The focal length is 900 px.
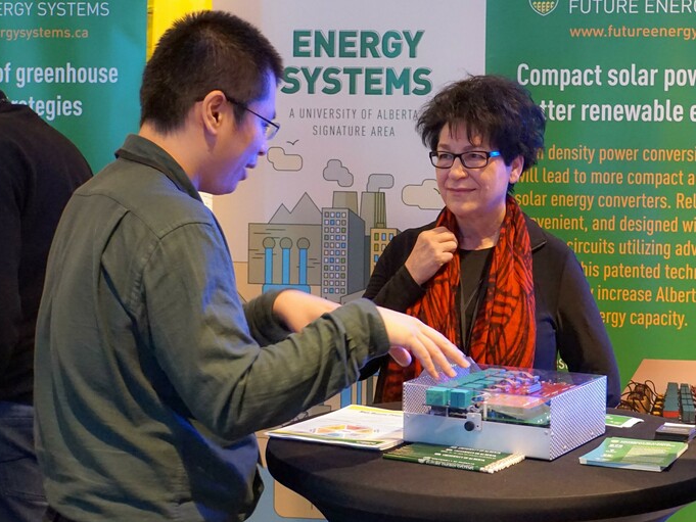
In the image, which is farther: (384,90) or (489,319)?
(384,90)

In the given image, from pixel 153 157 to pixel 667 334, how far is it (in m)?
2.17

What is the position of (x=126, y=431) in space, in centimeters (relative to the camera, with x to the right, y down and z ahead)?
(-35, 27, 141)

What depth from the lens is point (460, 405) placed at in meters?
1.72

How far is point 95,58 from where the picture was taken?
11.3 ft

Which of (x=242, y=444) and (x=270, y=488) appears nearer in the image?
(x=242, y=444)

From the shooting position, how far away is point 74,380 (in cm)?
142

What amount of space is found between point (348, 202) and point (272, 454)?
1.59 m

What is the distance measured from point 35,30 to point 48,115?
13.0 inches

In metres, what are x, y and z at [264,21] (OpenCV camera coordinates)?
(-0.31, -0.87, 3.30)

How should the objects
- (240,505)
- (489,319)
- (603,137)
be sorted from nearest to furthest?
(240,505)
(489,319)
(603,137)

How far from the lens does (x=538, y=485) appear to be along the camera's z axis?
1510 mm

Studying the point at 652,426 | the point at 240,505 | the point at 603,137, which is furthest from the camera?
the point at 603,137

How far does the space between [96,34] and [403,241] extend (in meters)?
1.51

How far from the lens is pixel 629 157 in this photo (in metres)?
3.10

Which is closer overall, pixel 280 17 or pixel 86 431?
pixel 86 431

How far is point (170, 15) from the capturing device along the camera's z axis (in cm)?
326

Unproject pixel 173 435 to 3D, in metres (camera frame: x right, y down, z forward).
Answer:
(-0.28, 0.28, 1.43)

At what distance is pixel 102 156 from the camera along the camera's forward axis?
348cm

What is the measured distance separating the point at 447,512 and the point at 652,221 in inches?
76.3

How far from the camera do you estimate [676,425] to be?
196 centimetres

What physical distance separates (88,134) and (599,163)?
1.90 meters

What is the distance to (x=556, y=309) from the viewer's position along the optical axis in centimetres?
263
